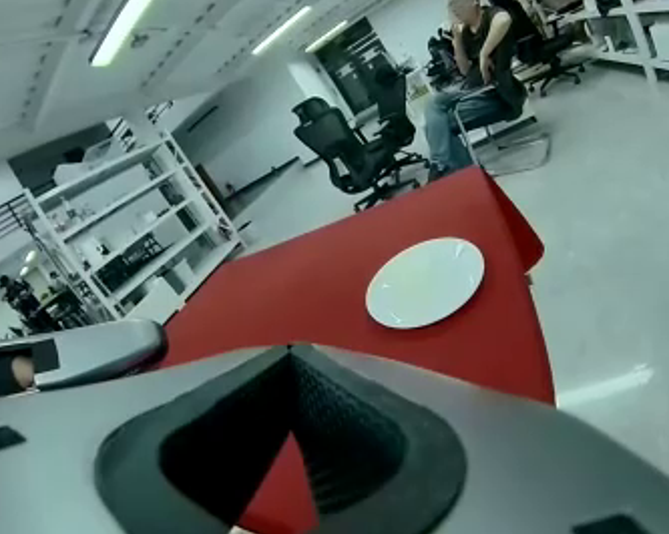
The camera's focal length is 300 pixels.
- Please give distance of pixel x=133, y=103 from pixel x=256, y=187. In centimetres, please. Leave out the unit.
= 217
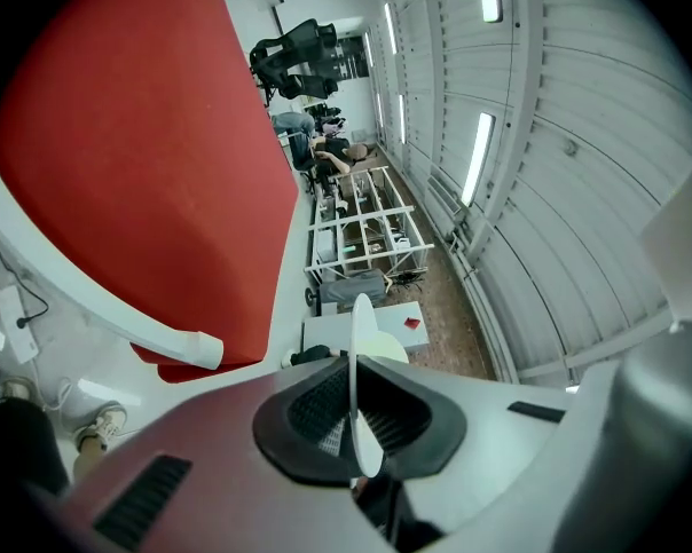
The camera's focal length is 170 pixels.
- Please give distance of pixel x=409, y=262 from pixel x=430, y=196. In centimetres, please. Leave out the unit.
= 136
